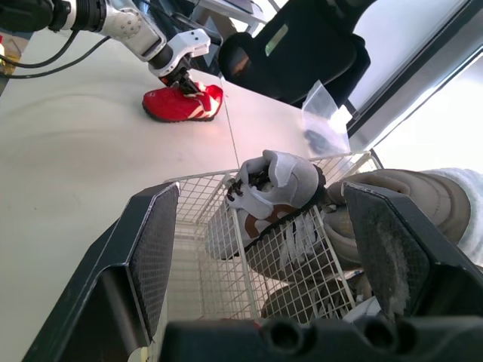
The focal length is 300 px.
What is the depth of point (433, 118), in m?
0.975
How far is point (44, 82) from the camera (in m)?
0.451
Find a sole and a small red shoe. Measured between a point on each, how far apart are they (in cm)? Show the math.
Sole: at (149, 113), depth: about 52.4 cm
Small red shoe: at (167, 105), depth: about 51.4 cm
Gap in the image plane: about 3.6 cm
Depth gap = 52.4 - 51.4 = 1.0 cm
Total distance = sqrt(gap in the image plane^2 + depth gap^2) = sqrt(3.6^2 + 1.0^2) = 3.7 cm
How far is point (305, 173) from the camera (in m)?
0.276
